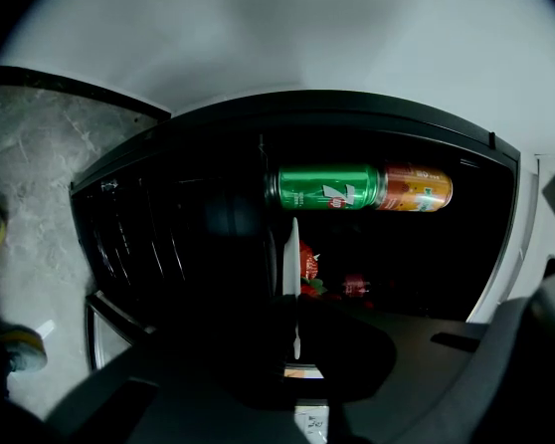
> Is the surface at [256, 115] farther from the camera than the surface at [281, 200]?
no
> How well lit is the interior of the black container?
The interior is poorly lit, with much of it lost in deep shadow.
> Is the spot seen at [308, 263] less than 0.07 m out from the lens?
no
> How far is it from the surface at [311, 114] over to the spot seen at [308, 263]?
0.131 m
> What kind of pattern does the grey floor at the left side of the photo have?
Mottled, marble-like pattern
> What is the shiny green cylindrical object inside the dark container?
A drink can
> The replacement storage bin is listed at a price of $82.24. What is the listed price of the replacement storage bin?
The listed price of the replacement storage bin is $82.24.
